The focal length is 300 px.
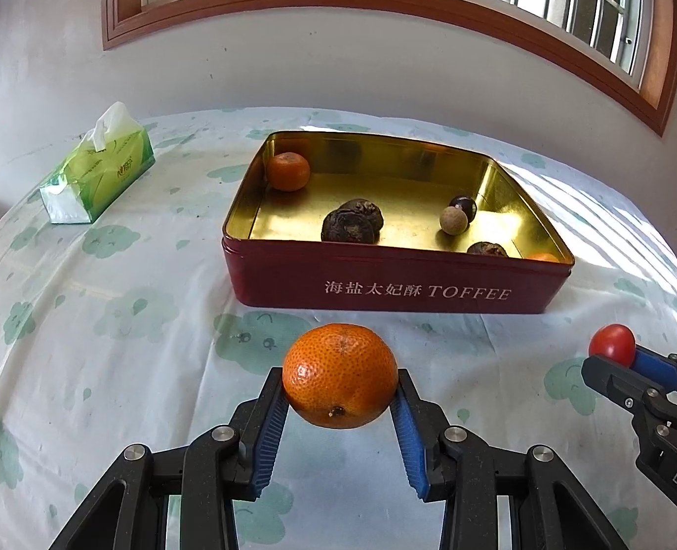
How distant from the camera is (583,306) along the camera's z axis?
0.208 metres

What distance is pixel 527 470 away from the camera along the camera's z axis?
0.187 feet

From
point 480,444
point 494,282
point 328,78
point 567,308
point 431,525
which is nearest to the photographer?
point 480,444

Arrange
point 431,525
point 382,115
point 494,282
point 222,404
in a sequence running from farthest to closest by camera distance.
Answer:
point 382,115
point 494,282
point 222,404
point 431,525

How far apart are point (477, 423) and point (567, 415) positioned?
0.073m

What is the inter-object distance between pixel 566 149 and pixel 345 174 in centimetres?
66.1

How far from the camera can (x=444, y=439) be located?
0.071 meters

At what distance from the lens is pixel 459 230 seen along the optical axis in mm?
244

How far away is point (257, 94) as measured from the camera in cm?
58.4

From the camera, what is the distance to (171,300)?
18.1 cm

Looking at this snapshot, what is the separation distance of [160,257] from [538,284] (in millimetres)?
278

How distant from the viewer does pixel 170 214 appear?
250 mm

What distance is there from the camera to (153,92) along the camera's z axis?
0.564 meters

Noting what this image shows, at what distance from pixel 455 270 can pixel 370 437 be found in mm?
102

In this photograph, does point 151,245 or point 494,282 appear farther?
point 151,245

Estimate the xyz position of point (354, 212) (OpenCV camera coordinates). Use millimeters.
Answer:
(11, -44, 211)

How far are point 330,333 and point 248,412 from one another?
39 mm

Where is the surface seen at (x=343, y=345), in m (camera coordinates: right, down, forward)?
(0.002, 0.023, 0.099)

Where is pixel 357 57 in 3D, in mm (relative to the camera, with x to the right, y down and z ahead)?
(39, -456, 516)

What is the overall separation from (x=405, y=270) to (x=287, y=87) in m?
0.599

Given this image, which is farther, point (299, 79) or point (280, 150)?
point (299, 79)

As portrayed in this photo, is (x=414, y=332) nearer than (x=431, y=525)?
No

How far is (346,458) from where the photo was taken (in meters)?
0.125
